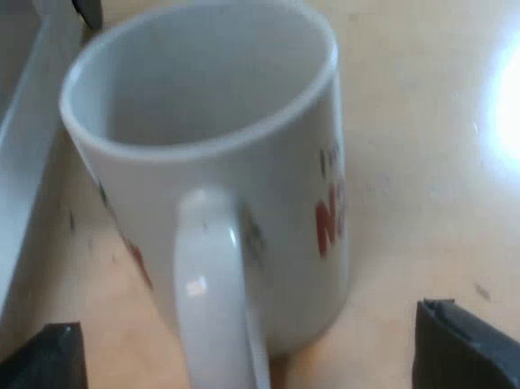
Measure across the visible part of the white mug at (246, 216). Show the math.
True span ~ 7.3 cm
Opposite edges: (117, 225), (344, 210)
Span in pixels = sqrt((344 - 117)**2 + (225 - 210)**2) = 227 px
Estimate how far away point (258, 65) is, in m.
0.193
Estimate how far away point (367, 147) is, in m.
0.272
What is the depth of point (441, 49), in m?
0.320
